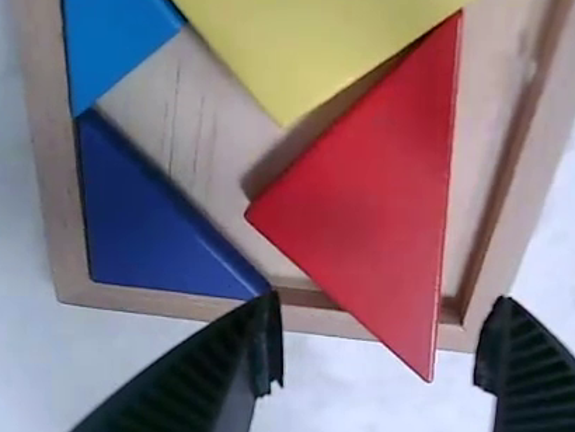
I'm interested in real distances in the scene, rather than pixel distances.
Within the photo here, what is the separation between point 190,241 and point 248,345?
0.193 feet

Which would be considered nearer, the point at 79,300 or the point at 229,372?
the point at 229,372

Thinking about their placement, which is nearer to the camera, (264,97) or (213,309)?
(264,97)

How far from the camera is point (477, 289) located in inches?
6.66

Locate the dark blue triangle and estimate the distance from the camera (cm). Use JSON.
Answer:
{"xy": [145, 229], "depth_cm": 16.9}

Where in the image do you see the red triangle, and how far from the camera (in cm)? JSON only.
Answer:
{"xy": [372, 208], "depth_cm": 15.4}

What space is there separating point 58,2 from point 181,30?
0.03 m

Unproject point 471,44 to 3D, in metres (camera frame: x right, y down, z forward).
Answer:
(0.040, -0.037, 0.137)

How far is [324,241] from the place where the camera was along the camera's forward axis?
161 mm

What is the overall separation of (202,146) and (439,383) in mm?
104

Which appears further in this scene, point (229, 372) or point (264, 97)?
point (264, 97)

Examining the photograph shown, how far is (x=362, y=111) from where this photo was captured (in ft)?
0.47

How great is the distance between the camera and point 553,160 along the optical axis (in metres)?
0.15

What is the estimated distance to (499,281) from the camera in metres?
0.17

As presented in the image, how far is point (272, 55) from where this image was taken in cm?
13.6

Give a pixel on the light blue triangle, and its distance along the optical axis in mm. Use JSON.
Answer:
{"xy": [110, 4], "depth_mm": 138}

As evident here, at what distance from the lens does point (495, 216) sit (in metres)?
0.16

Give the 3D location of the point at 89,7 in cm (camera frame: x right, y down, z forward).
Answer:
(-4.2, -4.5, 13.9)

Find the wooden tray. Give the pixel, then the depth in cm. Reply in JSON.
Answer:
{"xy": [55, 159], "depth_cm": 15.9}

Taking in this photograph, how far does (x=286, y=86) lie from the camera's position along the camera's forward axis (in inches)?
5.49
